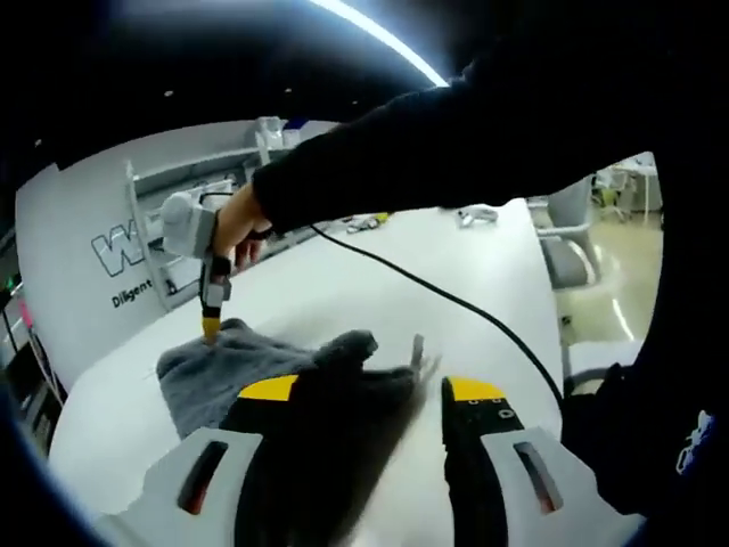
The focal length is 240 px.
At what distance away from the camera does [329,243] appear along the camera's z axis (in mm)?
1081

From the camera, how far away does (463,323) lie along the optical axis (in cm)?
24.0

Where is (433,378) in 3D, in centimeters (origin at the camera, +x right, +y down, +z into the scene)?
(5.4, 8.7, 18.1)

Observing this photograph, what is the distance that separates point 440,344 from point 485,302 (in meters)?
0.088

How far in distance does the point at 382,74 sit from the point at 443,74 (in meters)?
1.287

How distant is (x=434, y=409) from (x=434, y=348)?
0.247 feet

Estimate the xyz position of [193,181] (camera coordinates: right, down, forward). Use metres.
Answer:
(-2.015, -1.052, 2.096)

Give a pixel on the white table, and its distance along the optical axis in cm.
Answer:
(376, 285), 42.3 cm

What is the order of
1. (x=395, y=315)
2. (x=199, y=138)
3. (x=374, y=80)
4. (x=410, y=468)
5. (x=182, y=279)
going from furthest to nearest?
(x=374, y=80) → (x=199, y=138) → (x=182, y=279) → (x=395, y=315) → (x=410, y=468)

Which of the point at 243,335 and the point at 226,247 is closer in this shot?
the point at 226,247

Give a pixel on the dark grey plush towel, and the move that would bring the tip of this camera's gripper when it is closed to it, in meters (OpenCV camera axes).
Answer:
(245, 370), offset (-0.130, 0.055, 0.097)

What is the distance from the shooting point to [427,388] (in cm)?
17.4

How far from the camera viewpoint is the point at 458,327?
0.777 ft

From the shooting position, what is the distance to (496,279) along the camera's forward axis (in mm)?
303

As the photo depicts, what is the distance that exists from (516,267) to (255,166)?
3.437m

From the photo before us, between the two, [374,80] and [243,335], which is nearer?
[243,335]

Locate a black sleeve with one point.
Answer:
[456, 148]

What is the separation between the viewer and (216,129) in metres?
2.315

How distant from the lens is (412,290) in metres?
0.360

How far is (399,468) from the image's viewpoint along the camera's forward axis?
11.2cm

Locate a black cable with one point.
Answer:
(456,301)
